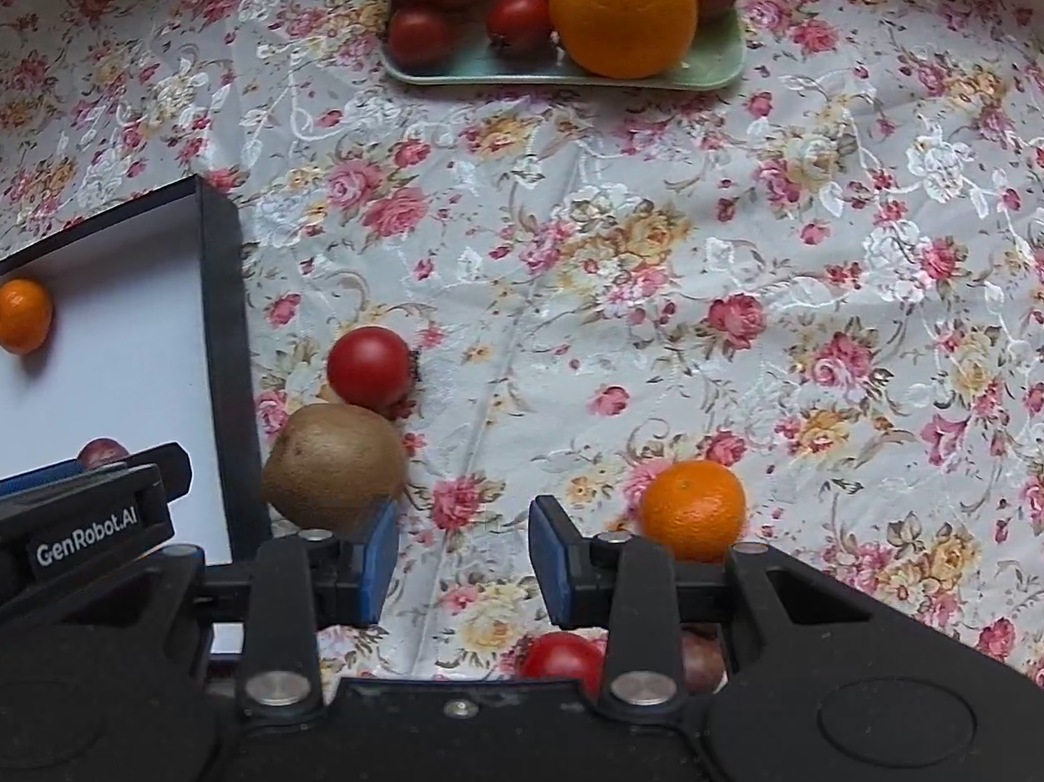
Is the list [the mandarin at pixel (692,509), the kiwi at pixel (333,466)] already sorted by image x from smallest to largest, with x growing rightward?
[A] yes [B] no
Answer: B
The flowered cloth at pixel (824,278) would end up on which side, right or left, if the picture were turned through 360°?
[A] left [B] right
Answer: B
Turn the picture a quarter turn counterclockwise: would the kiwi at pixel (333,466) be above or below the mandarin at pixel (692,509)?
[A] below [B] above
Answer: A
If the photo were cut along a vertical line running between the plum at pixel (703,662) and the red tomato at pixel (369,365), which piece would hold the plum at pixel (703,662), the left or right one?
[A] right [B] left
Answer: A
